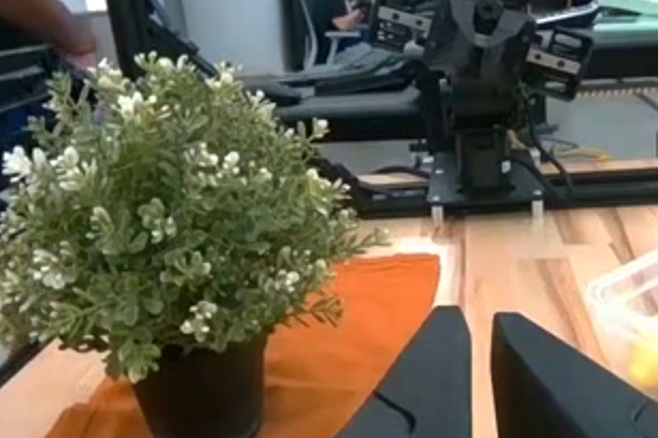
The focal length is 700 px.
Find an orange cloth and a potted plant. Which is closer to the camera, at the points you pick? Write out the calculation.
Orange cloth: pixel (330, 362), depth ≈ 48.1 cm
Potted plant: pixel (178, 229), depth ≈ 30.0 cm
Comparison: 30.0 < 48.1
Closer: potted plant
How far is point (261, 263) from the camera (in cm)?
33.0
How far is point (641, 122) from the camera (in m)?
3.69
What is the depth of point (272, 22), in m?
5.30
